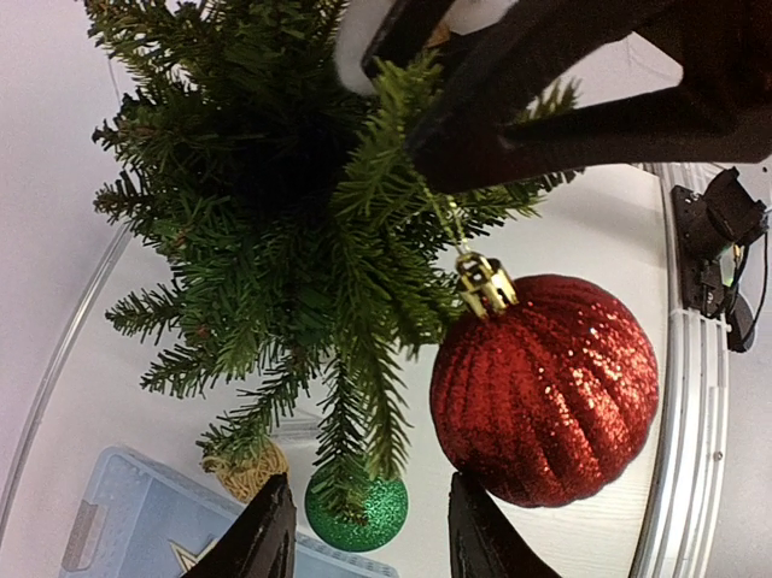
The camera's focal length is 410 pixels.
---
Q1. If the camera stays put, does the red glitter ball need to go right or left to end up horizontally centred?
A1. left

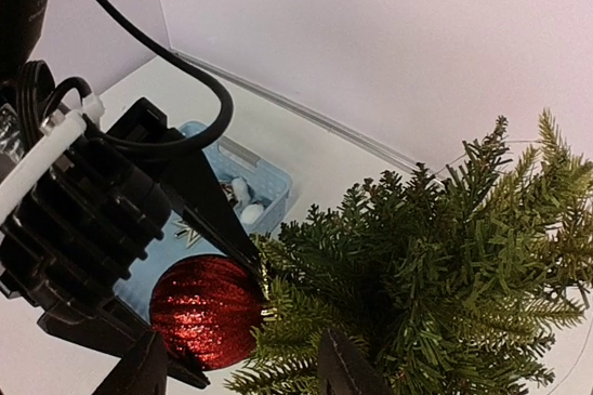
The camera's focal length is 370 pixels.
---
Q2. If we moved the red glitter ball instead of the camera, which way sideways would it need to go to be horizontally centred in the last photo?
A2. right

